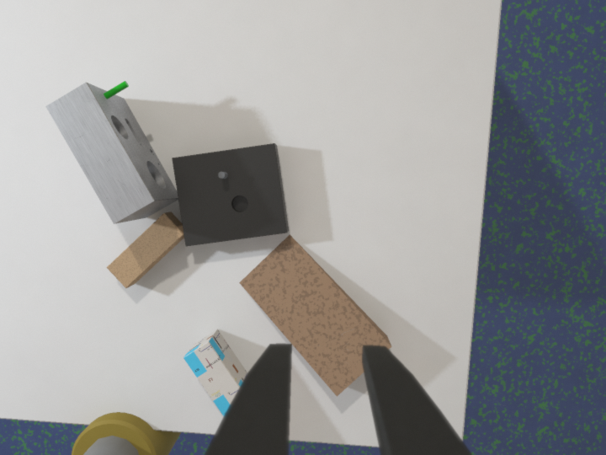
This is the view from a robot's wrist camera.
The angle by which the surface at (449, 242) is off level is 0°.
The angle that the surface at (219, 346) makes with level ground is 90°.
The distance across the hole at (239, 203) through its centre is 16 millimeters.
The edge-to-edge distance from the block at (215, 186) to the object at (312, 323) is 4 millimeters.
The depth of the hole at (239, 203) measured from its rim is 9 millimeters.
